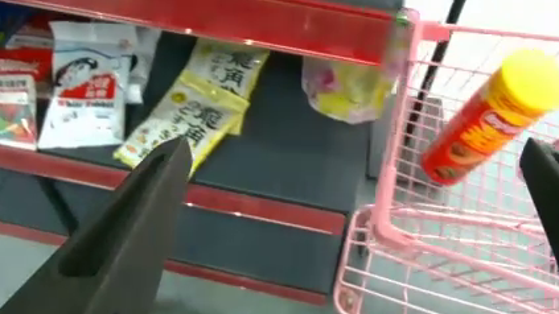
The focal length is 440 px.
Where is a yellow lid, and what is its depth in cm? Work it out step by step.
Position in the image: (535, 81)
Edge pixels: (515, 53), (550, 108)
Size in pixels = √((550 − 515)² + (108 − 53)²) = 65 px
Physical size ≈ 6.2 cm
Depth = focal length × physical size ÷ size in pixels = 440 × 6.2 ÷ 65 = 42.0 cm
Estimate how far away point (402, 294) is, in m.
1.077
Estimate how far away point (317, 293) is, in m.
0.997
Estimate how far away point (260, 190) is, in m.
0.670
